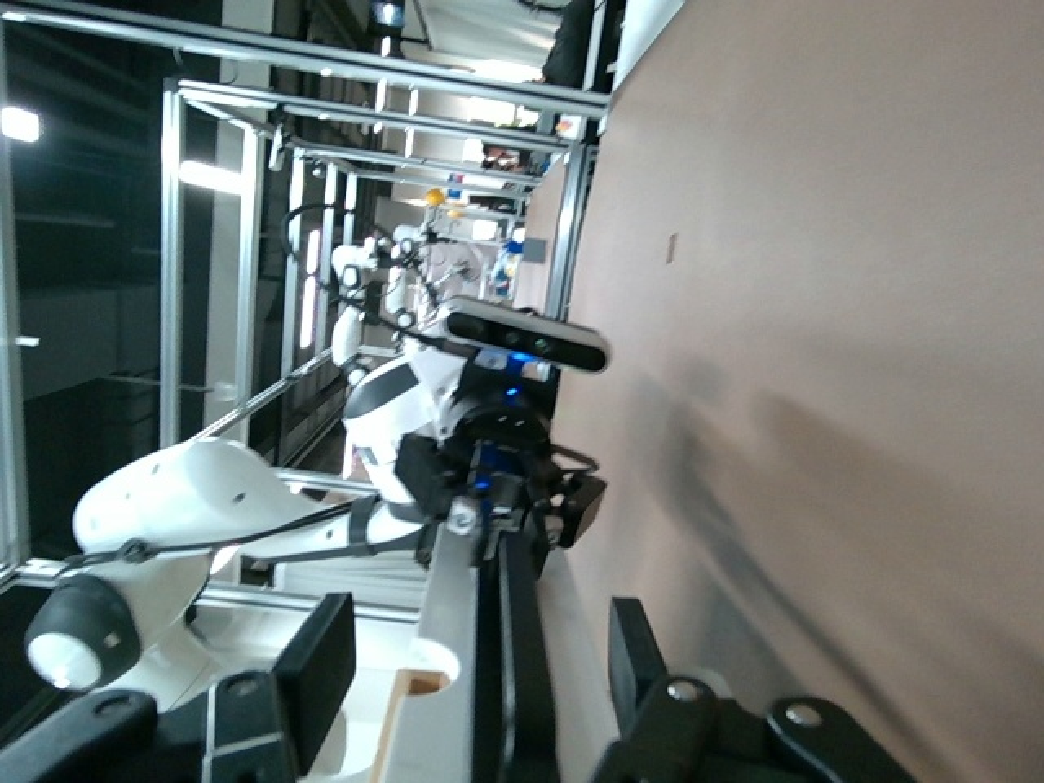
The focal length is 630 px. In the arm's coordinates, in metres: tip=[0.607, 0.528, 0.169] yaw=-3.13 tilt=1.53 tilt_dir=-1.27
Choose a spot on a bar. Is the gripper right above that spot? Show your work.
Bar: at (522, 654)
Where the gripper would land: right of the image
Offset right in the image ≈ -0.008 m
Offset up in the image ≈ -0.001 m
Image right, in the arm's axes = (cos(yaw), sin(yaw)) = (cos(-3.13), sin(-3.13)) = (-1.000, -0.012)
Image up, in the arm's axes = (-sin(yaw), cos(yaw)) = (0.012, -1.000)
Move = offset right * image right + offset up * image up = -0.008 * (-1.000, -0.012) + (-0.001) * (0.012, -1.000) = (0.008, 0.001) m
New position = tip + move = (0.607, 0.528) + (0.008, 0.001) = (0.615, 0.529) m
Distance to move = sqrt(0.008^2 + 0.001^2) = 0.008 m
Lined up (within 0.02 m)? 0.008 < 0.02, so yes
